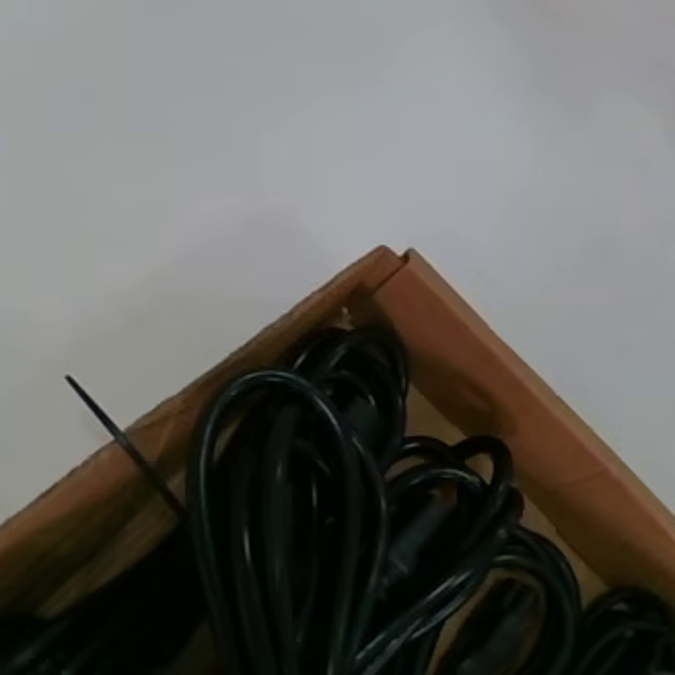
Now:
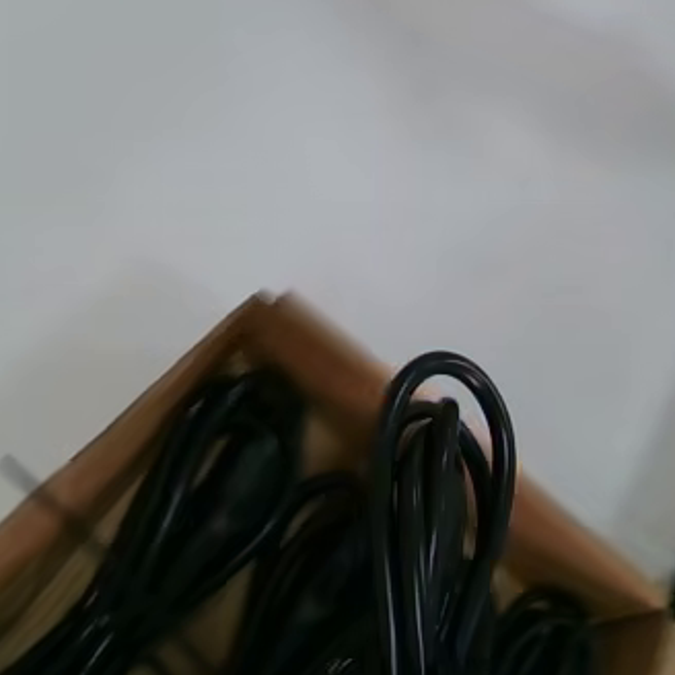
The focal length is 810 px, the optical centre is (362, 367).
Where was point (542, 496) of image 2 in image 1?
[647, 494]
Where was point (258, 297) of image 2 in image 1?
[384, 249]
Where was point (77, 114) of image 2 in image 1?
[208, 49]
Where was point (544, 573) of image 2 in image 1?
[632, 574]
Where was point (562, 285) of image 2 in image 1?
[673, 284]
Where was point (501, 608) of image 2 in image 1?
[583, 603]
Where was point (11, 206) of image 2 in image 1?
[135, 134]
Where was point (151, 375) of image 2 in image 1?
[255, 321]
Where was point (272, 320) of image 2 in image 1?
[394, 277]
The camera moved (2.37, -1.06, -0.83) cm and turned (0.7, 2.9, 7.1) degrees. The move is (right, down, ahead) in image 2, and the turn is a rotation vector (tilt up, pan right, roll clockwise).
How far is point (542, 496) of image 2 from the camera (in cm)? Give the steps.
In image 1: (647, 494)
Lens distortion: small
Corrected for the turn = (647, 494) rotated by (-0.7, -2.9, -7.1) degrees = (616, 469)
Disparity in x = 616 - 542 = 74 px
Pixels from centre = 616 - 362 = 254 px
Depth = (focal length * move right - pixels from centre * move ahead) / disparity = (810 * 2.37 - 254 * (-0.83)) / 74 = (1919.7 - (-210.82)) / 74 = 2130.52 / 74 = 28.8 cm
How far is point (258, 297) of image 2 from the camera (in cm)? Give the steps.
In image 1: (384, 249)
Lens distortion: small
Corrected for the turn = (384, 249) rotated by (-0.7, -2.9, -7.1) degrees = (329, 260)
Disparity in x = 329 - 258 = 71 px
Pixels from centre = 329 - 362 = -33 px
Depth = (focal length * move right - pixels from centre * move ahead) / disparity = (810 * 2.37 - (-33) * (-0.83)) / 71 = (1919.7 - 27.39) / 71 = 1892.31 / 71 = 26.7 cm
